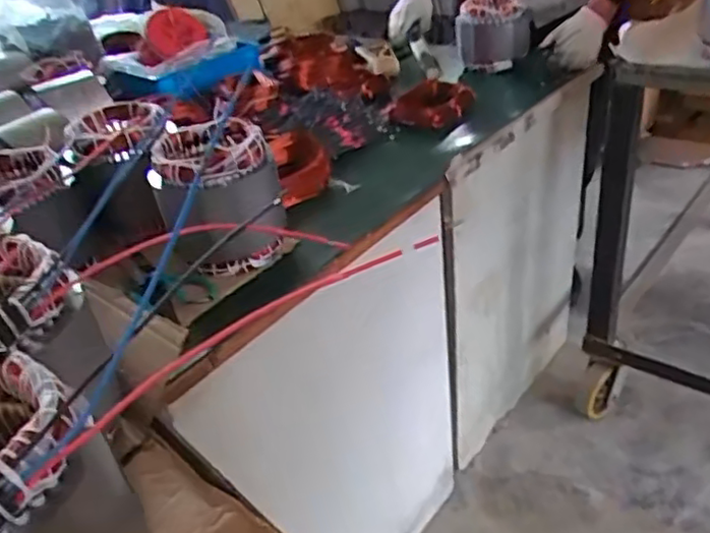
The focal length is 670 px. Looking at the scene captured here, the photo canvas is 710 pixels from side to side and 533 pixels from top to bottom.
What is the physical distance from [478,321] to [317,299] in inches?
21.80

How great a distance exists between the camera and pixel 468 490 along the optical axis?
145.3 centimetres

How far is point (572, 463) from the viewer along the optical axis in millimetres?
1530

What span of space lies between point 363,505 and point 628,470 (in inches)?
25.74

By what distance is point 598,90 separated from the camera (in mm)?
1473

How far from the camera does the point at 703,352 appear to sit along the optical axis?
1698 mm

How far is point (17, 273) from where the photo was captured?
0.539 metres

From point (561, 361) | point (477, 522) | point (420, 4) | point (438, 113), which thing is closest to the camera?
point (438, 113)

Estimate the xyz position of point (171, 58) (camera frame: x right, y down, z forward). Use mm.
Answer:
(-421, -477, 1548)

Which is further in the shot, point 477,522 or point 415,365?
point 477,522

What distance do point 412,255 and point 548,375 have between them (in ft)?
2.793

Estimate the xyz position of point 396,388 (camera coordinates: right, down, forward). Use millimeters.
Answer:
(74, 218, 1209)

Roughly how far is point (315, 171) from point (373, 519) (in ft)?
2.186

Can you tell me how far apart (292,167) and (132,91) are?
0.593 meters

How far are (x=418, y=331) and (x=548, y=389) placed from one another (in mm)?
682

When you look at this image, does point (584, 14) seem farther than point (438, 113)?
Yes

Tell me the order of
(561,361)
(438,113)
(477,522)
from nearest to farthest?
(438,113)
(477,522)
(561,361)

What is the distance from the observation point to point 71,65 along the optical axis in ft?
4.732

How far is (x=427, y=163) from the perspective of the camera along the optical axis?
3.594 feet

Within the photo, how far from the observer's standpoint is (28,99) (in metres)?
1.232

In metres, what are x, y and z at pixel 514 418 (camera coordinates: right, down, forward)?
(0.385, 0.367, 1.630)

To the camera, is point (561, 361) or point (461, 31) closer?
point (461, 31)

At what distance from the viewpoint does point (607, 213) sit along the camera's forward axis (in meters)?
1.371
